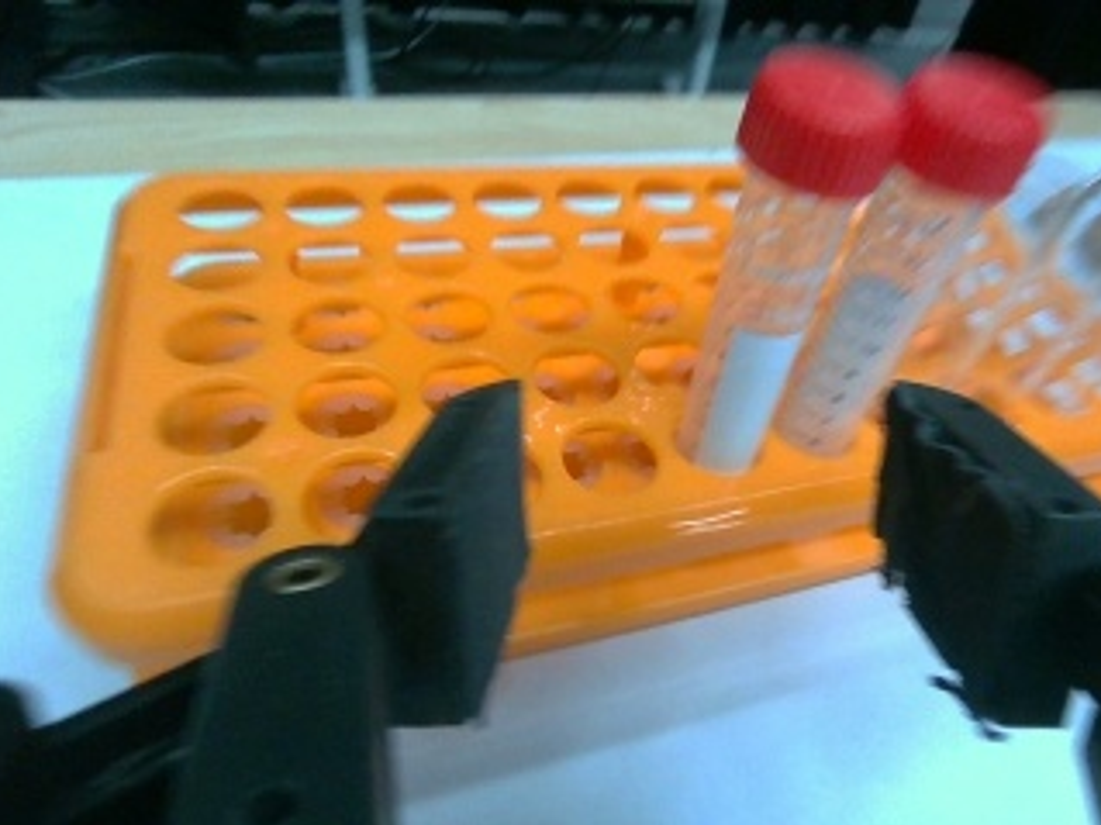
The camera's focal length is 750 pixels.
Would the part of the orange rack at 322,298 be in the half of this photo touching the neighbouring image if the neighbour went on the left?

Yes

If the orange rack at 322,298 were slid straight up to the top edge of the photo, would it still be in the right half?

No

